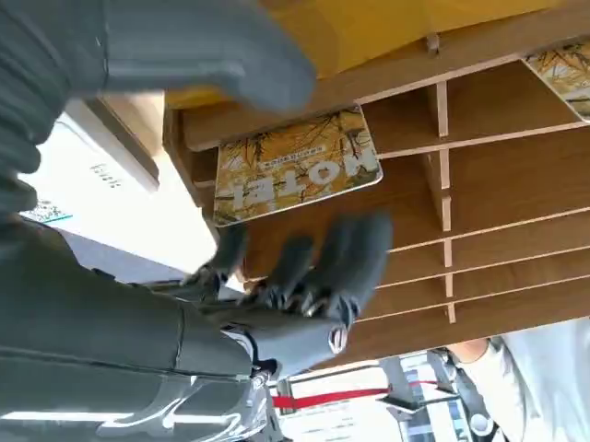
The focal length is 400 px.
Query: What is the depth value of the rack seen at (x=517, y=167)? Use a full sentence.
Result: From where the picture was taken, the rack seen at (x=517, y=167) is about 19.0 cm away.
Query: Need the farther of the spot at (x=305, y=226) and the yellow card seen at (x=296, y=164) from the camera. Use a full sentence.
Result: For the spot at (x=305, y=226) versus the yellow card seen at (x=296, y=164), the deeper object is the spot at (x=305, y=226).
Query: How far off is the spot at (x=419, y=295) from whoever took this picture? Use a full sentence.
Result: The spot at (x=419, y=295) is at a depth of 22.1 cm.
